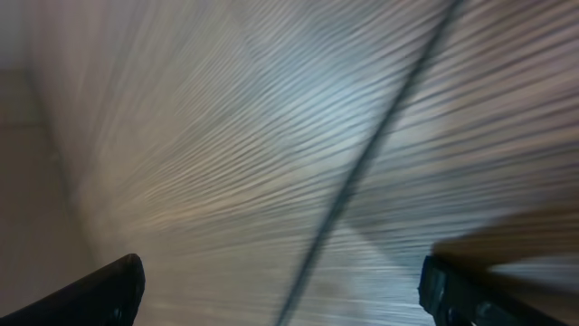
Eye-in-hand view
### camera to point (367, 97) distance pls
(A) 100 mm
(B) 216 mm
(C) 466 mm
(A)

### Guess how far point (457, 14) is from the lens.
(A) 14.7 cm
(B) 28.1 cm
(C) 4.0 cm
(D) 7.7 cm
(D)

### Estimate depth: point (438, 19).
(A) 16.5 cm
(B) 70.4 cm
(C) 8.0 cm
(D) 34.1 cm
(C)

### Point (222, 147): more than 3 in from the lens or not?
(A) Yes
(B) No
(A)

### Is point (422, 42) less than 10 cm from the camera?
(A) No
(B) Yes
(B)

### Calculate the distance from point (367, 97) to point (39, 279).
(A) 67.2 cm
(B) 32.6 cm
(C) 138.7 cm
(A)

